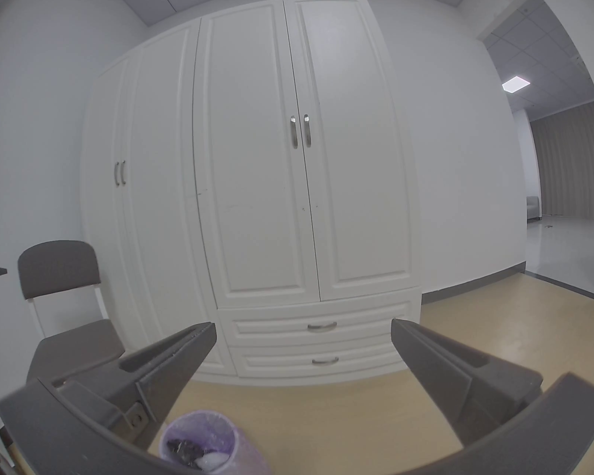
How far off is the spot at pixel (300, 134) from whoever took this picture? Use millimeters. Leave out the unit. 596
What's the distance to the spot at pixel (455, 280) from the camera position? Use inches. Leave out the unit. 46.9
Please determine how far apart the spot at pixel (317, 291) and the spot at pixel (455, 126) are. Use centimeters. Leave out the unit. 152.7
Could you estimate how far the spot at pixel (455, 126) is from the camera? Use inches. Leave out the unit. 40.3
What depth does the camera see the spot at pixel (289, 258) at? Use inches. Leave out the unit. 26.0
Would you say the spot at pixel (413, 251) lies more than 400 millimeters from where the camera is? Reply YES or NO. YES.
